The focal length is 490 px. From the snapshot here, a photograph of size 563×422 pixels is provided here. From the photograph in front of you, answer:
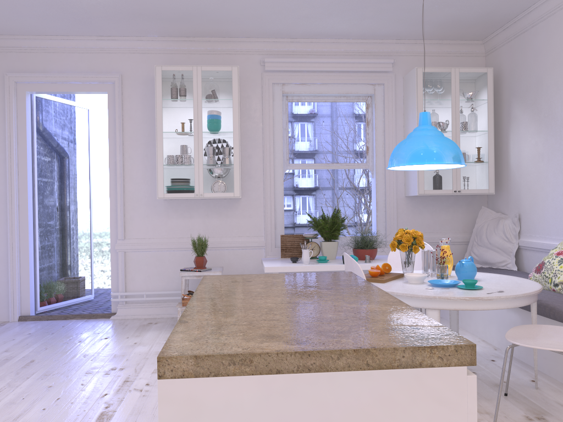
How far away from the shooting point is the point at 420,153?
3.36m

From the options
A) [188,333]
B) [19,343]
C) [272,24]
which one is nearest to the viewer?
[188,333]

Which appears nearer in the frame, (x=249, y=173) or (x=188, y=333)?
(x=188, y=333)

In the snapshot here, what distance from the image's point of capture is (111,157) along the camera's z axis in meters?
5.17

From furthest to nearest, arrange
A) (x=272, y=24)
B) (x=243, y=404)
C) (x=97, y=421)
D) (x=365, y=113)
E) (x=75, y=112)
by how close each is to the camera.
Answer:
(x=75, y=112), (x=365, y=113), (x=272, y=24), (x=97, y=421), (x=243, y=404)

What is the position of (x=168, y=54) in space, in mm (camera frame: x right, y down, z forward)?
(-1195, -1655, 5158)

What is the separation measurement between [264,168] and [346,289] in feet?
11.9

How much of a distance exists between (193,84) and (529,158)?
10.9 ft

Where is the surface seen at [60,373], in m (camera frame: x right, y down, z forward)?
(-1.54, 1.13, 3.39)

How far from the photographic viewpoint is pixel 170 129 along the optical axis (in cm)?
477

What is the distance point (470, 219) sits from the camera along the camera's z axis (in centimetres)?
543

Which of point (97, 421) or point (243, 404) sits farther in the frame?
point (97, 421)

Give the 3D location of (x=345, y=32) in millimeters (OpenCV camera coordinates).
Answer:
(660, -1845, 5027)

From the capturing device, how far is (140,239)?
202 inches

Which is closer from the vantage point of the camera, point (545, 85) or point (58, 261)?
point (545, 85)

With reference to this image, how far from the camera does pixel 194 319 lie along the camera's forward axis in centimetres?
128

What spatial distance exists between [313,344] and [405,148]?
264cm

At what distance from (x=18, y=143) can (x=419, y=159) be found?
4088 millimetres

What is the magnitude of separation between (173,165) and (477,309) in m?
3.15

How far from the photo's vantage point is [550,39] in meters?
4.30

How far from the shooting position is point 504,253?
16.0ft

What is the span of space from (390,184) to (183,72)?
2.47 metres

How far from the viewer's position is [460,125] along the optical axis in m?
5.01
